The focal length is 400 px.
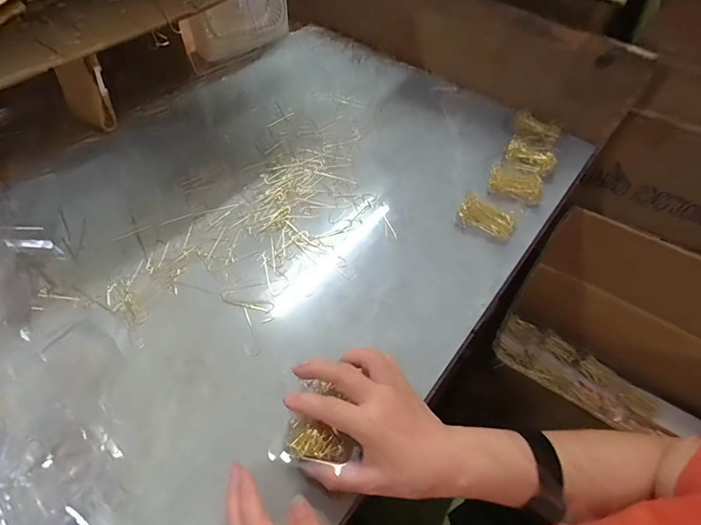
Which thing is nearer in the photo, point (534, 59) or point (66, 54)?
point (66, 54)

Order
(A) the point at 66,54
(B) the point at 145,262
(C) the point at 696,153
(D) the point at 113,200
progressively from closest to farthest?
(A) the point at 66,54 < (B) the point at 145,262 < (D) the point at 113,200 < (C) the point at 696,153

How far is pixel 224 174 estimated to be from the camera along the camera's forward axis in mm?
572

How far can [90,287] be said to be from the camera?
0.453 metres

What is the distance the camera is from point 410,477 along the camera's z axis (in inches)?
12.36

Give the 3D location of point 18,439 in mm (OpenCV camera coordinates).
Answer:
(-296, 158, 361)

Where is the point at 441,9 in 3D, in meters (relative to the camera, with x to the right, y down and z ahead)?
(0.158, -0.439, 0.702)

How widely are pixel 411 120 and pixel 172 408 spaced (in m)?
0.558

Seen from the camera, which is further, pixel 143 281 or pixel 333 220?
pixel 333 220

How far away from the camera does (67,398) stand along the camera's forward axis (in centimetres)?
38.5

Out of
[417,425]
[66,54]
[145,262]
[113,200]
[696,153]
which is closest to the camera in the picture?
[417,425]

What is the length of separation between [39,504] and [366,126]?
600 mm

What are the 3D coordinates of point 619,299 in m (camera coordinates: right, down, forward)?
(0.497, 0.069, 0.748)

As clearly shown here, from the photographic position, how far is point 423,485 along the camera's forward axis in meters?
0.315

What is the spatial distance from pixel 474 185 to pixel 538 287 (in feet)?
1.280

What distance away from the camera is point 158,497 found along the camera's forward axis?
338 mm

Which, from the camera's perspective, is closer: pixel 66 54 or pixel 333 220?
pixel 66 54

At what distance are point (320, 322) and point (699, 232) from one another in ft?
2.261

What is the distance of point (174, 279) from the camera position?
466mm

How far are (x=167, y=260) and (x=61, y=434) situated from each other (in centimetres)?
19.9

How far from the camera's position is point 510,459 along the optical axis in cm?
33.6

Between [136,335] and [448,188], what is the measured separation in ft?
1.379

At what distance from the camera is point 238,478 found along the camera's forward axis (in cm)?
30.7
